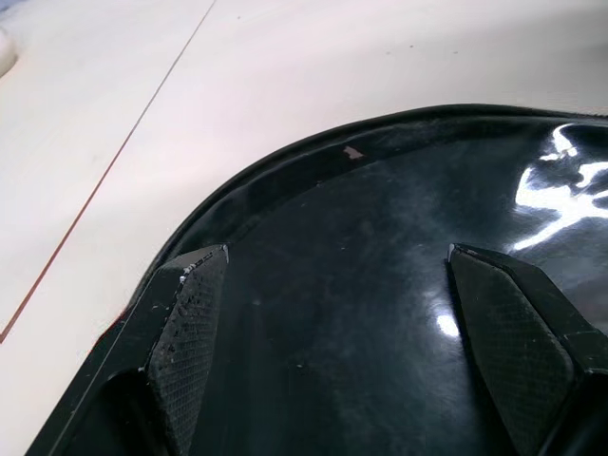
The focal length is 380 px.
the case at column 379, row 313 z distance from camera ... 10 cm.
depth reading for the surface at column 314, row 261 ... 12 cm.
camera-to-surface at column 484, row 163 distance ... 12 cm.
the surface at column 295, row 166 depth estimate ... 14 cm.
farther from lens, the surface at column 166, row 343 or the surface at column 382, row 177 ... The surface at column 382, row 177.
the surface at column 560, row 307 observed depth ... 6 cm.
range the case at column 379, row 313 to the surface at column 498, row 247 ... 4 cm.
